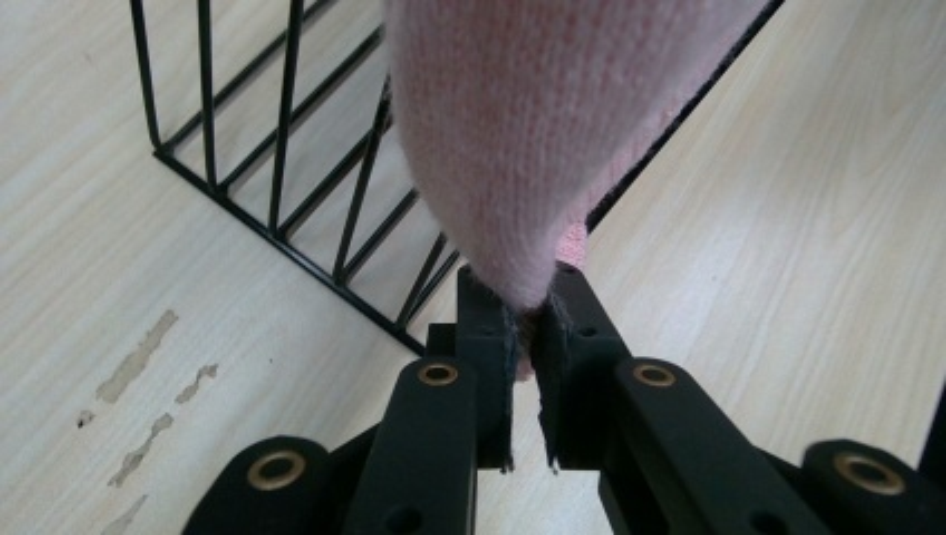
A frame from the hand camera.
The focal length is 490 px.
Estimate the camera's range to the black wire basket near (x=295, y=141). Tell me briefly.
Somewhere near 21.5 centimetres.
